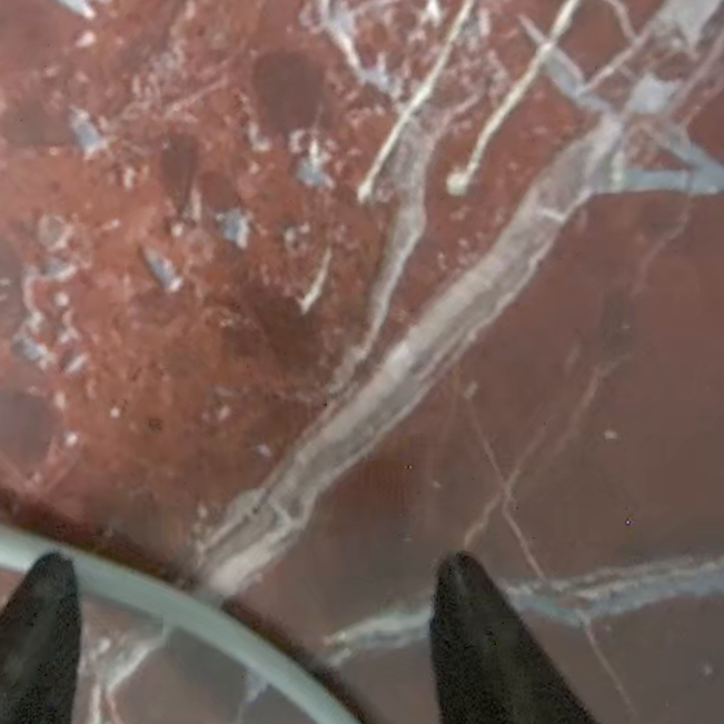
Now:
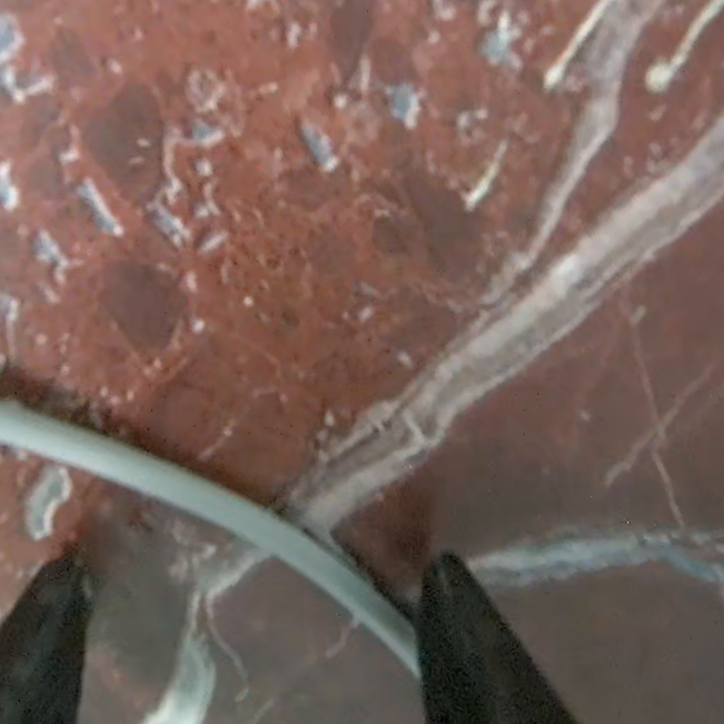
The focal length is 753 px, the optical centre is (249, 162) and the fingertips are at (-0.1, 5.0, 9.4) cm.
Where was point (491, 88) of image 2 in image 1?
[310, 206]
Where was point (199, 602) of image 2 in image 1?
[101, 695]
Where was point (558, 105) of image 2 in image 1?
[372, 214]
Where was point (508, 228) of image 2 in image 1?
[343, 325]
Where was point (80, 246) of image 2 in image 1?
out of view
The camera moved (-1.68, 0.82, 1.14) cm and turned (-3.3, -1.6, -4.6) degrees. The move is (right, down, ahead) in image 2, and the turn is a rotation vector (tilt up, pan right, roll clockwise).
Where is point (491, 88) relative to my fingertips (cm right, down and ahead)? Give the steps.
In image 1: (310, 206)
Lens distortion: small
Without the rotation = (310, 206) rotated by (3.3, 1.6, 4.6) degrees = (329, 168)
Parallax in x = 329 − 491 = -162 px
Pixels from centre = 329 − 249 = 80 px
Depth = (focal length × move right − pixels from centre × move ahead) / parallax = (753 × (-1.68) − 80 × 1.14) / (-162) = (-1265.04 − 91.2) / (-162) = -1356.24 / (-162) = 8.4 cm
Right of the camera = (x − centre x) × depth / focal length = (491 − 249) × 8.4 / 753 = 2.7 cm
Down from the camera = (y − centre y) × depth / focal length = (88 − 162) × 8.4 / 753 = -0.8 cm
Offset = (right, down, depth) − fingertips = (2.7, -0.8, 8.4) − (-0.1, 5.0, 9.4) = (2.8, -5.8, -1.0) cm
Between the fingers? no
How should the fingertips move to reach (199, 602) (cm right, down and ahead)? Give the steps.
In image 1: (101, 695)
Lens distortion: small
Without the rotation = (101, 695) rotated by (3.3, 1.6, 4.6) degrees = (89, 618)
Parallax in x = 89 − 199 = -110 px
Pixels from centre = 89 − 249 = -160 px
Depth = (focal length × move right − pixels from centre × move ahead) / parallax = (753 × (-1.68) − (-160) × 1.14) / (-110) = (-1265.04 − (-182.4)) / (-110) = -1082.64 / (-110) = 9.8 cm
Right of the camera ≈ -0.7 cm
Down from the camera ≈ 5.3 cm
Offset = (right, down, depth) − fingertips = (-0.7, 5.3, 9.8) − (-0.1, 5.0, 9.4) = (-0.6, 0.3, 0.4) cm
Between the fingers? yes
